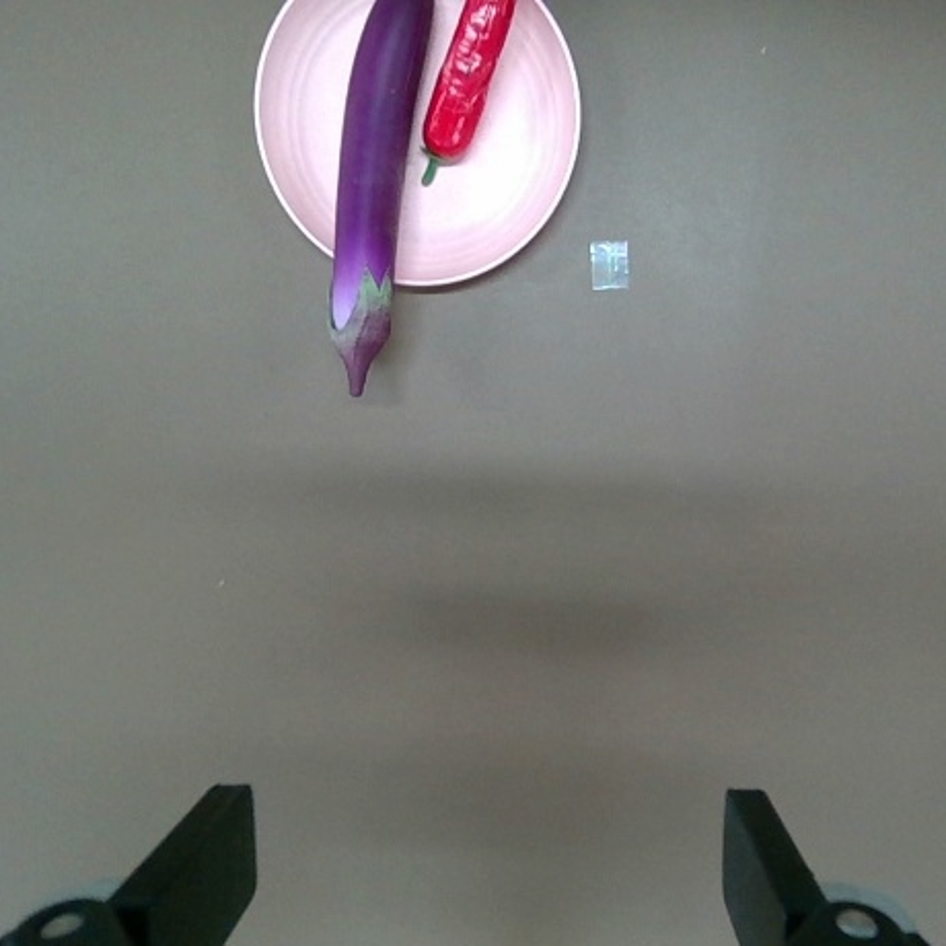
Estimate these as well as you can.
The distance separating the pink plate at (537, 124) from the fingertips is 44.8 centimetres.
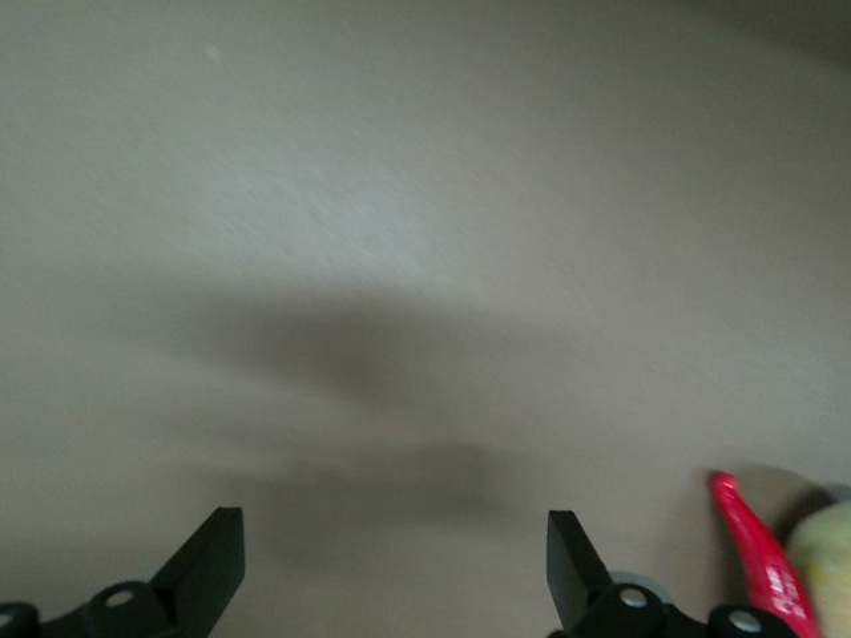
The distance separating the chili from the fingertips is 16.2 centimetres.
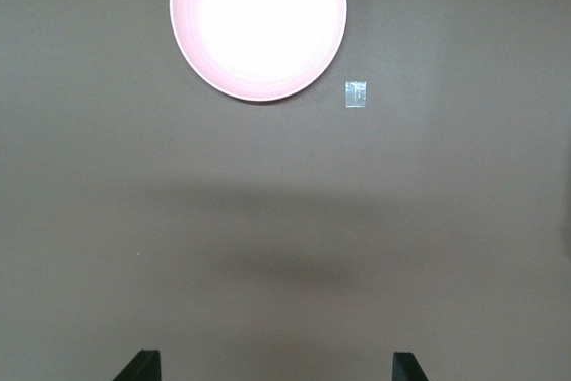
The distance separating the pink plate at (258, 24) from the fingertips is 40.6 centimetres.
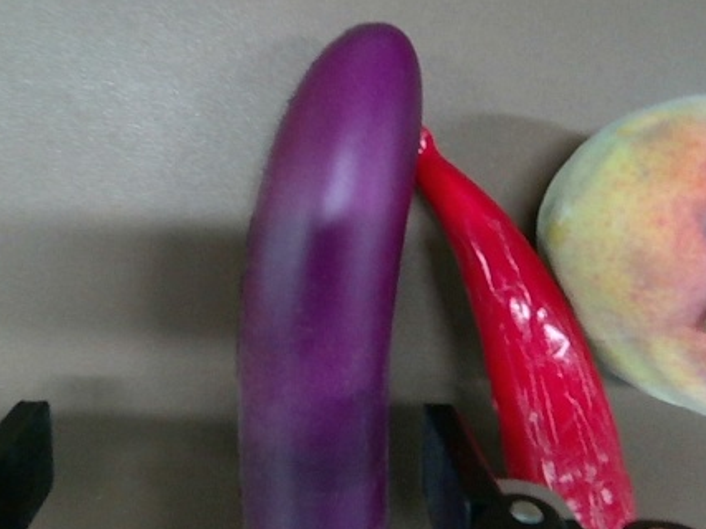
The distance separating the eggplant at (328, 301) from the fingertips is 4.4 centimetres.
